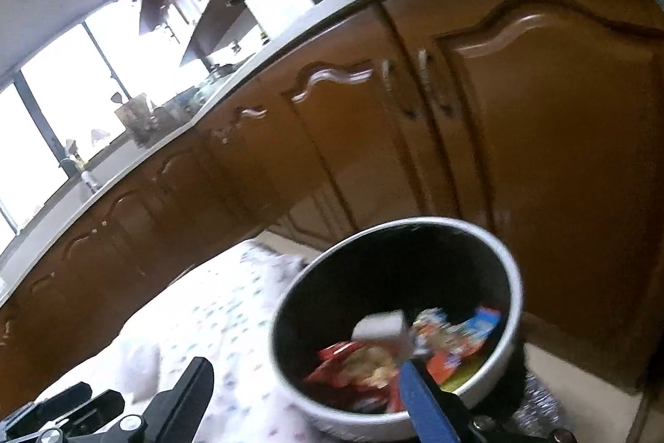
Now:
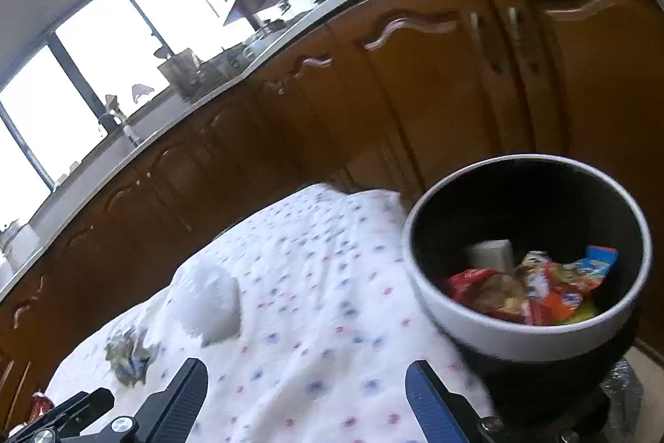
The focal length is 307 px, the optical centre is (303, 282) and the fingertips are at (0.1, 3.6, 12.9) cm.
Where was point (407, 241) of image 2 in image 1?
[270, 333]
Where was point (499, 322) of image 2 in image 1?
[341, 414]
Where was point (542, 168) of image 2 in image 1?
[423, 233]
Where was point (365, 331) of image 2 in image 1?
[238, 401]
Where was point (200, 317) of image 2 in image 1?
[127, 380]
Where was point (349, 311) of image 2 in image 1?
[230, 382]
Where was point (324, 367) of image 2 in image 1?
[208, 428]
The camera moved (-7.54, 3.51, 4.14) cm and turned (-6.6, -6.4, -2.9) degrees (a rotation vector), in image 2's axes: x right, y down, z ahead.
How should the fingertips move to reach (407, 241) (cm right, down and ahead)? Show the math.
Same point in image 1: (270, 333)
Lens distortion: small
Without the rotation = (270, 333) rotated by (6.6, 6.4, 2.9) degrees = (303, 296)
Parallax in x = 303 - 407 = -104 px
Pixels from centre = 303 - 303 = 0 px
Depth = (focal length × move right - pixels from centre × move ahead) / parallax = (307 × (-7.54) - 0 × 4.14) / (-104) = (-2314.78 - 0) / (-104) = -2314.78 / (-104) = 22.3 cm
Right of the camera ≈ 7.8 cm
Down from the camera ≈ -3.1 cm
From the fingertips = (right, down, depth) - fingertips = (7.8, -3.1, 22.3) - (0.1, 3.6, 12.9) = (7.7, -6.7, 9.4) cm
Between the fingers? no
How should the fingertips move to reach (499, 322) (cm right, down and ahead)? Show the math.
Same point in image 1: (341, 414)
Lens distortion: too large to triangulate
Estimated depth ≈ 13.3 cm
Right of the camera ≈ 10.0 cm
Down from the camera ≈ 2.1 cm
From the fingertips = (right, down, depth) - fingertips = (10.0, 2.1, 13.3) - (0.1, 3.6, 12.9) = (9.9, -1.5, 0.4) cm
Between the fingers? no
